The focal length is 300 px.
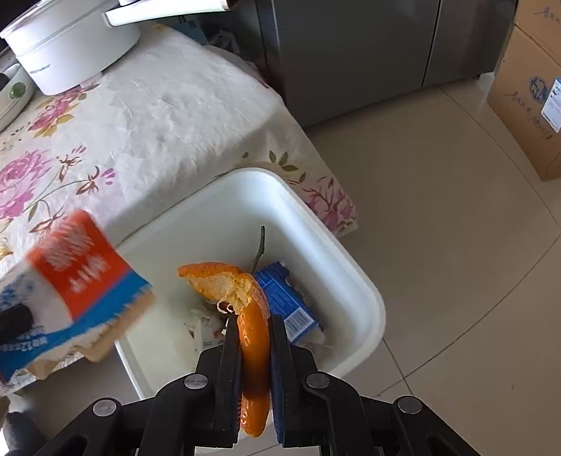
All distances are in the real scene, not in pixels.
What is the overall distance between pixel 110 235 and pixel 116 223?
1.6 cm

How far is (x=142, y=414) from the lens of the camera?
63 mm

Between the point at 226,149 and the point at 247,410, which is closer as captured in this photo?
the point at 247,410

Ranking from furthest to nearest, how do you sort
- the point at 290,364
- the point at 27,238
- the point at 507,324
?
the point at 507,324 > the point at 27,238 > the point at 290,364

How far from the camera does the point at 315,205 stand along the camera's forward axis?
1.246 feet

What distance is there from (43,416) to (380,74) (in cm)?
108.0

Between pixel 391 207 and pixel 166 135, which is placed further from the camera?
pixel 391 207

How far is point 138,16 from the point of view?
30.7cm

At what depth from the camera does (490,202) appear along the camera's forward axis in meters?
0.562

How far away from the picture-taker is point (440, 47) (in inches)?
22.42

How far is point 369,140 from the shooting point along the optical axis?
0.648m

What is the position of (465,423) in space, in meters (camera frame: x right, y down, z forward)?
(0.345, 0.340, 0.374)

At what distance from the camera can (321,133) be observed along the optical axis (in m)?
0.663

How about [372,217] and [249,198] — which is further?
[372,217]

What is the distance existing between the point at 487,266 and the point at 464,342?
0.542 feet

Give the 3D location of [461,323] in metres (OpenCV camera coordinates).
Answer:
(0.337, 0.167, 0.456)

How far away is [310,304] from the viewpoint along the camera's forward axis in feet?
1.466

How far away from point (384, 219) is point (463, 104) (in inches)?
20.30

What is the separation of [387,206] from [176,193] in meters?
0.431

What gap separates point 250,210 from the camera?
35.2 centimetres

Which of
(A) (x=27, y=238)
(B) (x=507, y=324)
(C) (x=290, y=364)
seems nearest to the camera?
(C) (x=290, y=364)

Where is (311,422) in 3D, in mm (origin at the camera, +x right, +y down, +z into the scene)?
(9, 48, 63)

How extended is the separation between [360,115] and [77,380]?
88.2 centimetres
